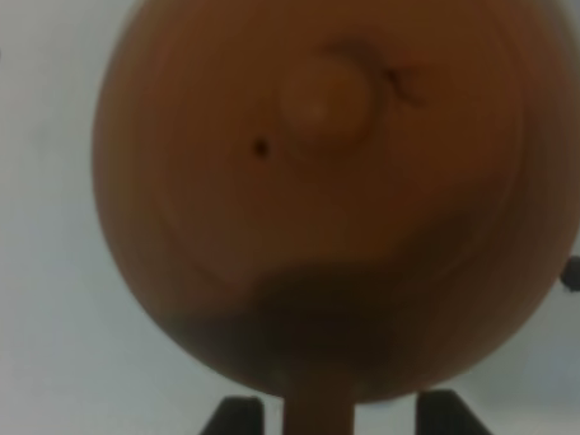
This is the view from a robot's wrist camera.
The lid knob @ (324, 103) sits 11.1 centimetres from the camera.
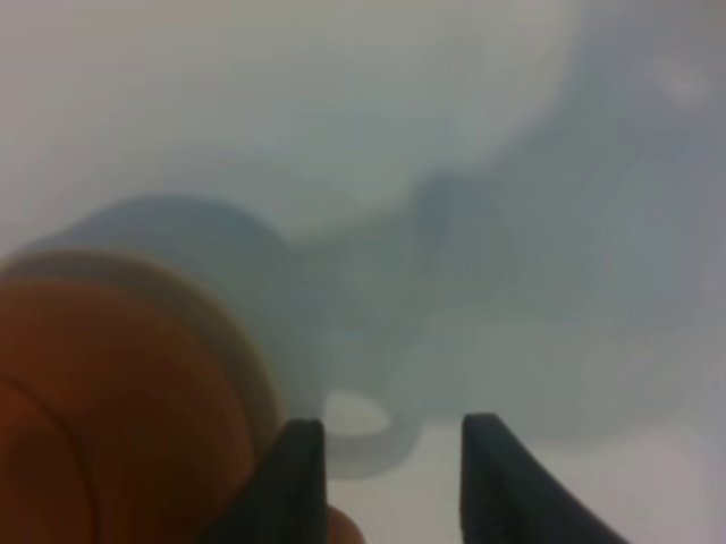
The teapot @ (108, 421) sits 12.5 centimetres from the camera.
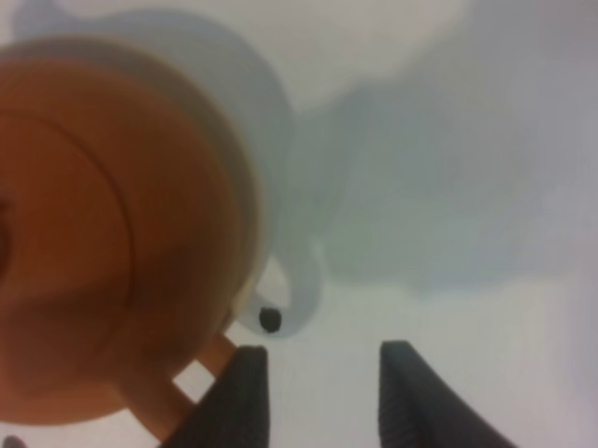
The teapot @ (93, 233) sits 11.7 centimetres from the camera.
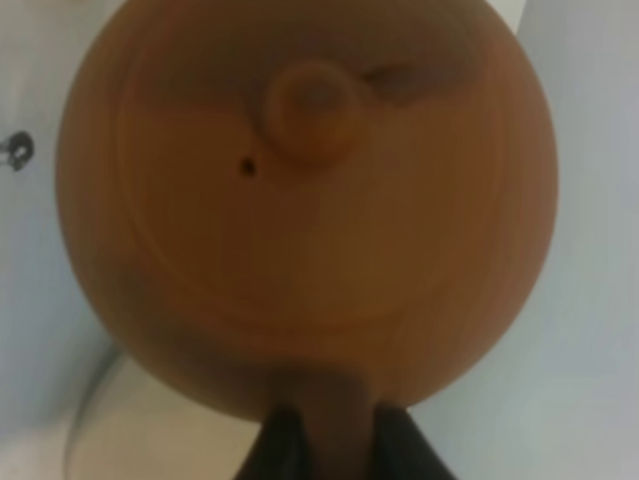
The spot at pixel (168, 413) sits 26.6 centimetres from the camera.
